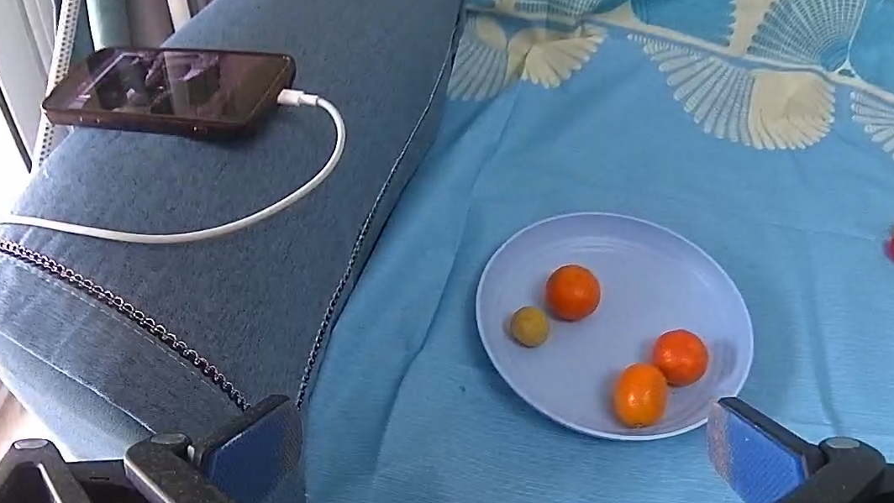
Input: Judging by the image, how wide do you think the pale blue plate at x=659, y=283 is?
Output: About 19.6 cm
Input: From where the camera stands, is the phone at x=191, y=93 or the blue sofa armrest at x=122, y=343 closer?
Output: The blue sofa armrest
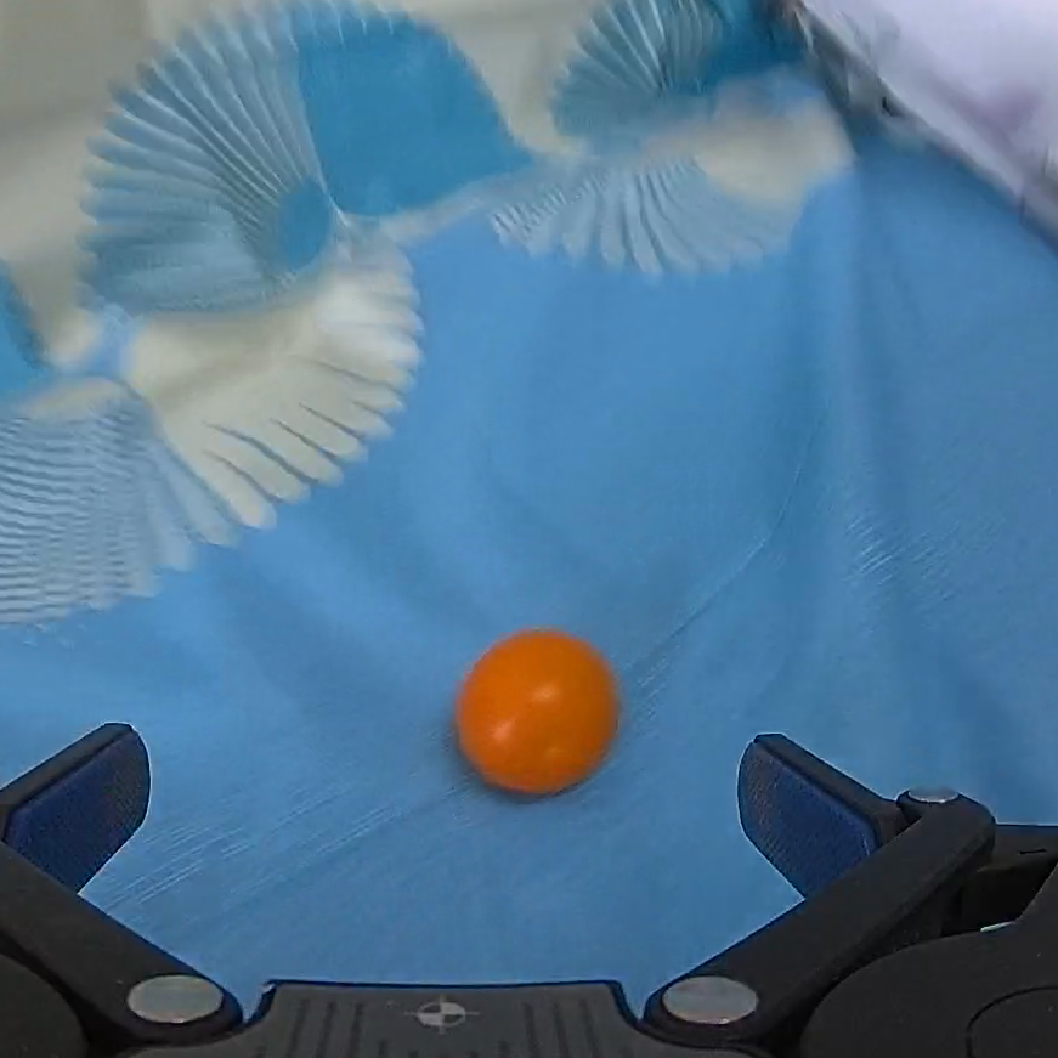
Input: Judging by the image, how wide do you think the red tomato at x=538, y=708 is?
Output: About 3.5 cm
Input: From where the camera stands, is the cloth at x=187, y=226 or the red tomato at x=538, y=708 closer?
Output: The red tomato
